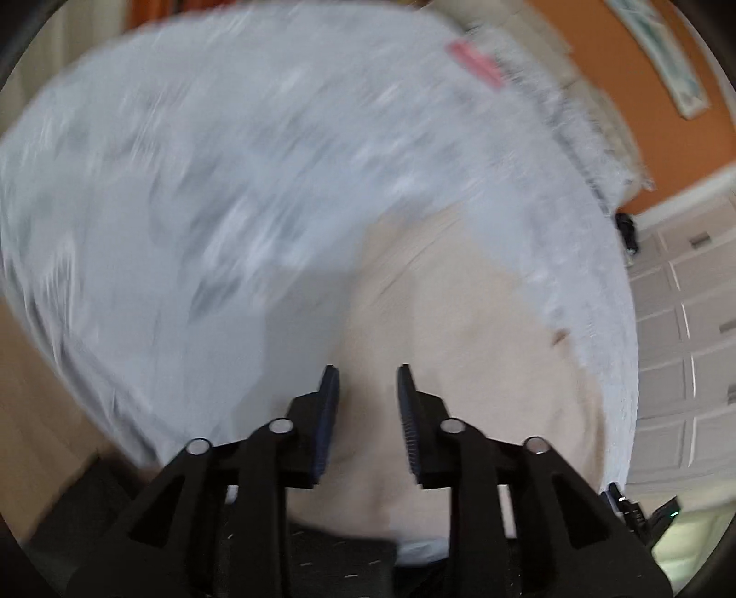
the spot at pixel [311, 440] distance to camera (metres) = 0.074
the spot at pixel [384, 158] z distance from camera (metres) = 0.263
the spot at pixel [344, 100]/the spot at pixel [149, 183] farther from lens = spot at pixel [344, 100]
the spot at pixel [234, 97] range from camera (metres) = 0.197
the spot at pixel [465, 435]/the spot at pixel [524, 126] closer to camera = spot at pixel [465, 435]
